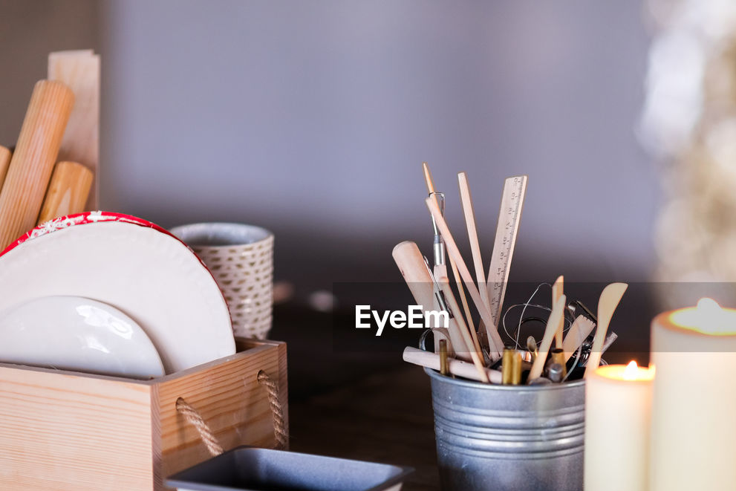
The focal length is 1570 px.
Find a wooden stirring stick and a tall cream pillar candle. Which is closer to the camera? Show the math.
Wooden stirring stick: pixel (451, 261), depth: about 122.5 cm
Tall cream pillar candle: pixel (710, 436), depth: about 102.8 cm
Depths: 102.8 < 122.5
Closer to the camera: tall cream pillar candle
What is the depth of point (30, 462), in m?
1.229
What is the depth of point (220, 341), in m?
1.285
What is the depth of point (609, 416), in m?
1.108
